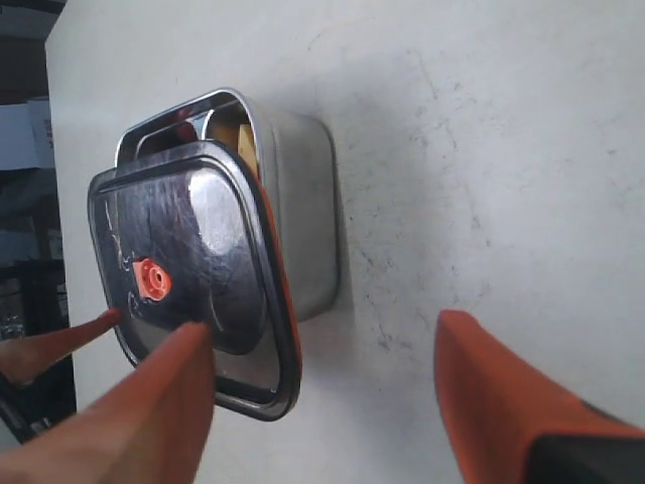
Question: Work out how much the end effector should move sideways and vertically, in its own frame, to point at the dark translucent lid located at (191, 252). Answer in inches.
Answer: The alignment correction needed for the dark translucent lid located at (191, 252) in the end effector's frame is 2.7 in left and 1.3 in down.

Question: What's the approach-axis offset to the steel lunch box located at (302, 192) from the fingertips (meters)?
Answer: The steel lunch box located at (302, 192) is 0.166 m ahead.

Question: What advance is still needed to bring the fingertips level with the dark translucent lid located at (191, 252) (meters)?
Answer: About 0.141 m along the axis.

